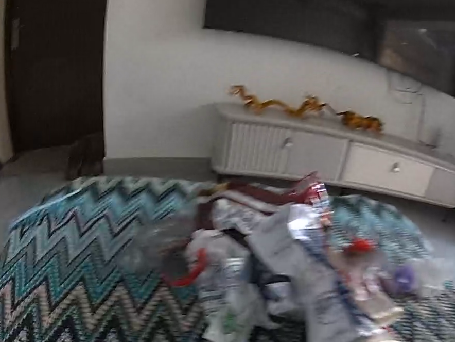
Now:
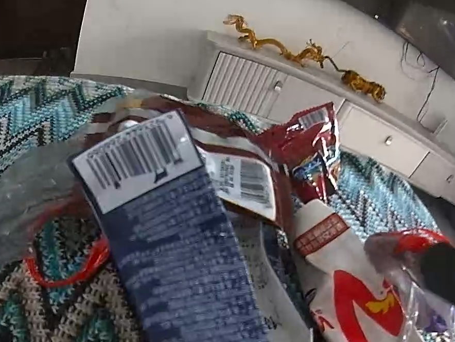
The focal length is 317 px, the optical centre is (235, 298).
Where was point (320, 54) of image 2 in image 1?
[317, 103]
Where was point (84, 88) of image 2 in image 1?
[153, 184]
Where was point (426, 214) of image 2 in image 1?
[411, 226]
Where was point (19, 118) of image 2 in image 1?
[118, 209]
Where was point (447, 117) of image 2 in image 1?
[443, 129]
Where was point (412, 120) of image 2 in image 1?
[413, 142]
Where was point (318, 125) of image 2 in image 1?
[309, 187]
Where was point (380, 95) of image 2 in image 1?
[379, 127]
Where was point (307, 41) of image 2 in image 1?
[303, 94]
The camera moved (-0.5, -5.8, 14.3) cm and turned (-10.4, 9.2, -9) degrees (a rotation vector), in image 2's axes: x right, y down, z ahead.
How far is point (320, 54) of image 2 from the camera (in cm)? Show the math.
In image 1: (317, 103)
Lens distortion: too large to triangulate
Estimated depth ≈ 108.6 cm
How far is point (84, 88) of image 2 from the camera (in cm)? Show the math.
In image 1: (153, 184)
Lens distortion: too large to triangulate
Estimated depth ≈ 24.0 cm
